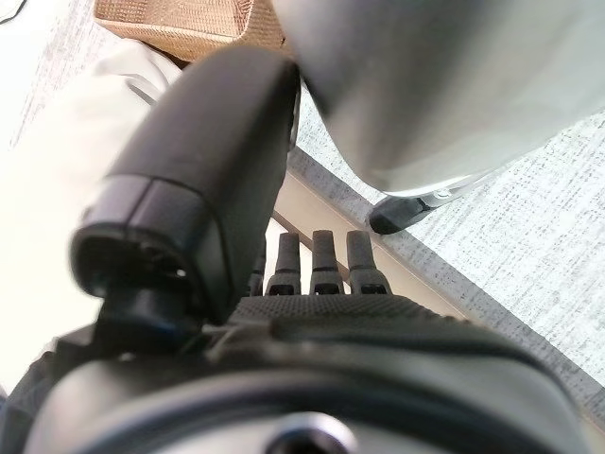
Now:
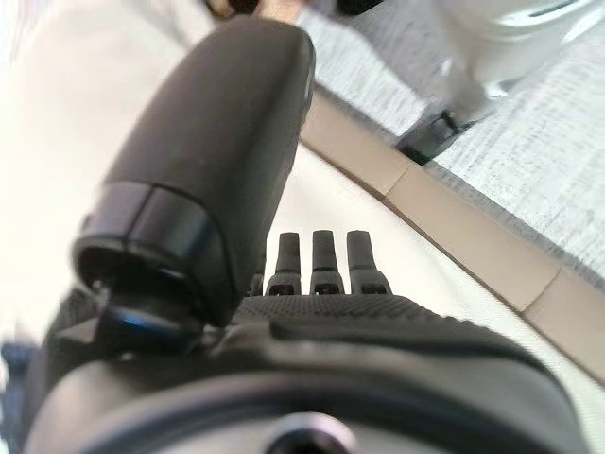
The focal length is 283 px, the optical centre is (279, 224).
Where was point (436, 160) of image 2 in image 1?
[409, 231]
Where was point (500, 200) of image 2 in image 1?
[470, 275]
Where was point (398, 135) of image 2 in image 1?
[374, 204]
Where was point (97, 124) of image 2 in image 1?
[86, 192]
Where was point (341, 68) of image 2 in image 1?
[325, 143]
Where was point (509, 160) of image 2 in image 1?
[477, 238]
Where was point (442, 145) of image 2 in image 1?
[415, 218]
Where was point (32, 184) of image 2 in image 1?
[15, 244]
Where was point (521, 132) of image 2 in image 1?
[487, 214]
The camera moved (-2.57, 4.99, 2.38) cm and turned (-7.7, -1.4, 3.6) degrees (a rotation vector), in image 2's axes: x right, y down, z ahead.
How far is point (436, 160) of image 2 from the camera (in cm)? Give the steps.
Same point in image 1: (409, 231)
Lens distortion: small
Without the rotation = (409, 231) rotated by (7.7, 1.4, -3.6) degrees = (418, 184)
Parallax in y = 184 - 160 = 24 px
Pixels from centre = 184 - 224 = -40 px
Depth = (focal length * move down - pixels from centre * move ahead) / parallax = (283 * 4.99 - (-40) * 2.38) / 24 = (1412.17 - (-95.2)) / 24 = 1507.37 / 24 = 62.8 cm
